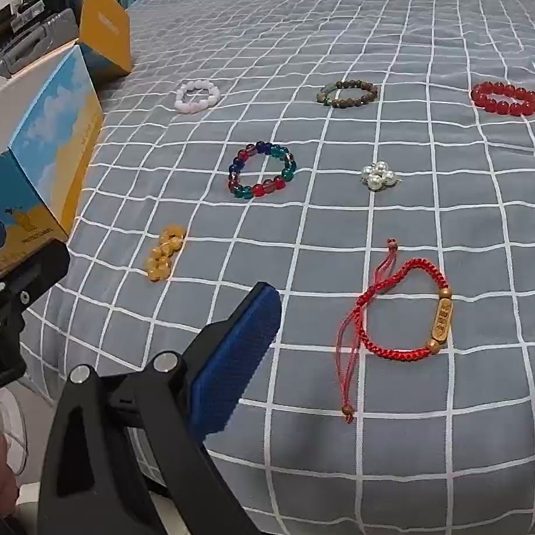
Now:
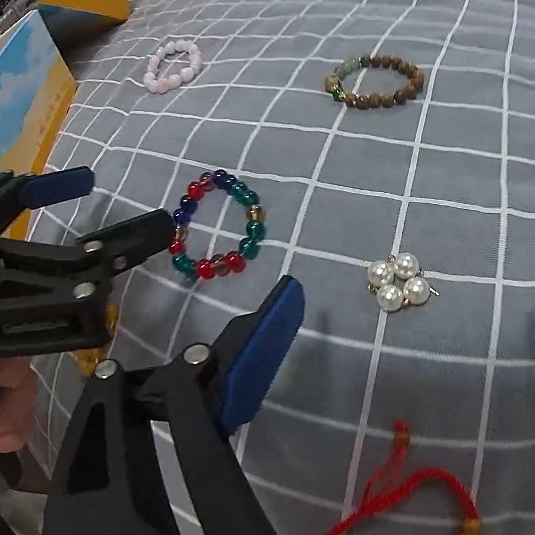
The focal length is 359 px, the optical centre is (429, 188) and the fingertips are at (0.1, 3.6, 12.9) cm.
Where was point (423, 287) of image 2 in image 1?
[392, 175]
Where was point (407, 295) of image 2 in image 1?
[385, 180]
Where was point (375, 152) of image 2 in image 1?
[355, 126]
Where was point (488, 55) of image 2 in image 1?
[415, 75]
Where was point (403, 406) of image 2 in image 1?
[391, 233]
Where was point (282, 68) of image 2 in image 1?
[284, 93]
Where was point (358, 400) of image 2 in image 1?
[364, 234]
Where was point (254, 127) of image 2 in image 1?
[276, 121]
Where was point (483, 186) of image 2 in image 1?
[419, 135]
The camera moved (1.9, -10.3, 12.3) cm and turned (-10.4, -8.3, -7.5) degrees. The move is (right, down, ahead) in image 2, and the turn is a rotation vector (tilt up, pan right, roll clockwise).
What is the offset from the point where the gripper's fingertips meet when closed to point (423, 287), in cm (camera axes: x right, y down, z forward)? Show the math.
Same point in image 1: (392, 175)
Lens distortion: small
Corrected for the turn = (392, 175) rotated by (10.4, 8.3, 7.5) degrees = (450, 107)
Parallax in y = 107 − 287 = -180 px
Pixels from centre = 107 − 188 = -81 px
Depth = (focal length × move down − pixels from centre × move ahead) ÷ parallax = (359 × (-10.3) − (-81) × 12.3) ÷ (-180) = (-3697.7 − (-996.3)) ÷ (-180) = -2701.4 ÷ (-180) = 15.0 cm
Right of the camera = (x − centre x) × depth ÷ focal length = (423 − 429) × 15.0 ÷ 359 = -0.3 cm
Down from the camera = (y − centre y) × depth ÷ focal length = (287 − 188) × 15.0 ÷ 359 = 4.1 cm
From the fingertips = (right, down, depth) − fingertips = (-0.3, 4.1, 15.0) − (0.1, 3.6, 12.9) = (-0.4, 0.5, 2.1) cm
Between the fingers? no
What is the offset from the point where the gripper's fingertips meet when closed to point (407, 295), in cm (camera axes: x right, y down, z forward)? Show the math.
Same point in image 1: (385, 180)
Lens distortion: small
Corrected for the turn = (385, 180) rotated by (10.4, 8.3, 7.5) degrees = (443, 112)
Parallax in y = 112 − 295 = -183 px
Pixels from centre = 112 − 188 = -76 px
Depth = (focal length × move down − pixels from centre × move ahead) ÷ parallax = (359 × (-10.3) − (-76) × 12.3) ÷ (-183) = (-3697.7 − (-934.8)) ÷ (-183) = -2762.9 ÷ (-183) = 15.1 cm
Right of the camera = (x − centre x) × depth ÷ focal length = (407 − 429) × 15.1 ÷ 359 = -0.9 cm
Down from the camera = (y − centre y) × depth ÷ focal length = (295 − 188) × 15.1 ÷ 359 = 4.5 cm
From the fingertips = (right, down, depth) − fingertips = (-0.9, 4.5, 15.1) − (0.1, 3.6, 12.9) = (-1.0, 0.9, 2.2) cm
Between the fingers? no
